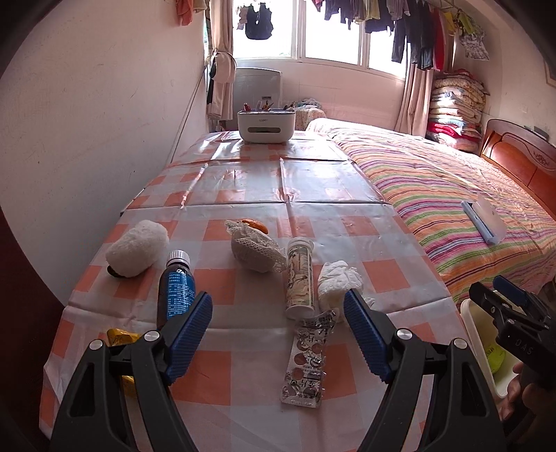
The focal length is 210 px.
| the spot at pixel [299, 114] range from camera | 1.970m. |
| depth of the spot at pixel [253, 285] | 0.248m. |
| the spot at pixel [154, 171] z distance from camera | 0.762m. |
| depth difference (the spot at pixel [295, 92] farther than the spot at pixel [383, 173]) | 1.547m. |
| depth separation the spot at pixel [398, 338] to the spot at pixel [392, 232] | 0.264m. |
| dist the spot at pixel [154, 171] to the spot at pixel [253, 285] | 0.785m. |
